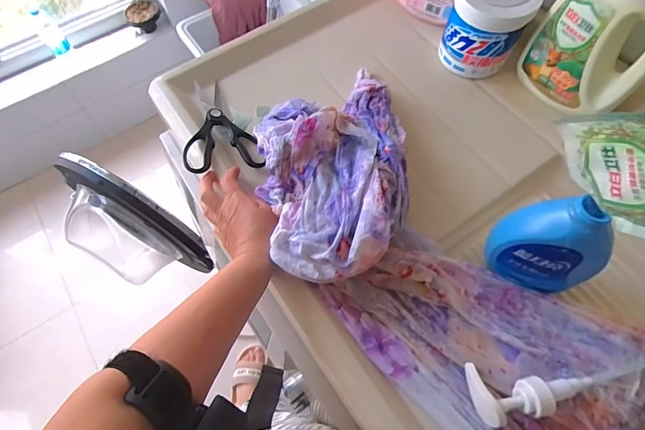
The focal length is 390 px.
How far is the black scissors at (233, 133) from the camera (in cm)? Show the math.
Edge pixels: (182, 160), (265, 161)
Real size parallel to the image plane ≈ 12.2 cm
Size in pixels = √((265 − 182)² + (161 − 160)²) = 83 px
Depth = focal length × real size / size in pixels = 390 × 12.2 / 83 = 57.3 cm
